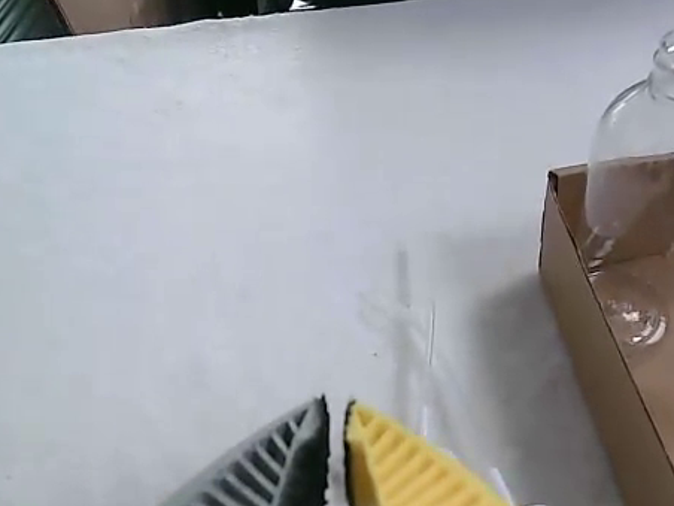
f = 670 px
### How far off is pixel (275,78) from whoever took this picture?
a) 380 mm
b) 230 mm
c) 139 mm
a

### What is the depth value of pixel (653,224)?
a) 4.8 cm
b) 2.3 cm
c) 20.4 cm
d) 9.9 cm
c

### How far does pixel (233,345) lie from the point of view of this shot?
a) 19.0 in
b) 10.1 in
b

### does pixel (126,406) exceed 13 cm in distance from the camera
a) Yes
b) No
a

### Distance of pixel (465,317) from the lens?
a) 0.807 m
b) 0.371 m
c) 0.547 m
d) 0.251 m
d

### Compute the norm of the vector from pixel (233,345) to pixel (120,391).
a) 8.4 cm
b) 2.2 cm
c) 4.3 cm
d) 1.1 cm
c

